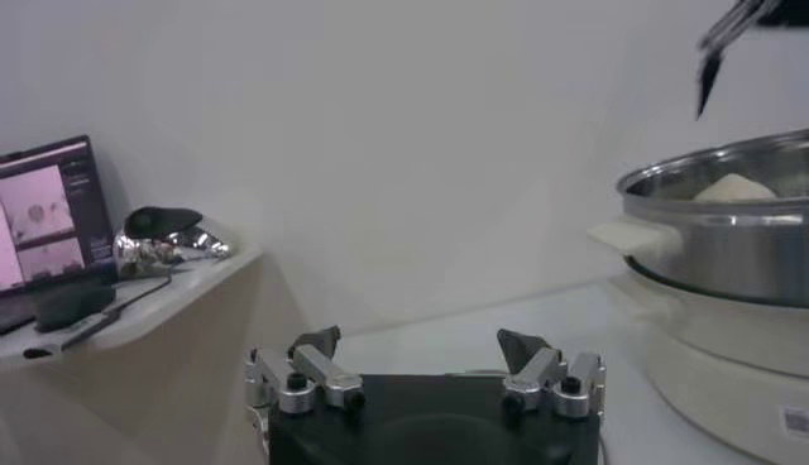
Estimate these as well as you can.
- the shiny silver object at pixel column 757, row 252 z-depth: 27.4cm
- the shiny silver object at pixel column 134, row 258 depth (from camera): 69.5cm
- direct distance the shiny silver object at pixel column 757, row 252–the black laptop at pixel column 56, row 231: 98.8cm
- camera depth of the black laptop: 74.9cm
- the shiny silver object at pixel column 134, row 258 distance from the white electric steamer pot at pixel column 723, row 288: 79.1cm
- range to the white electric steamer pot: 29.9cm
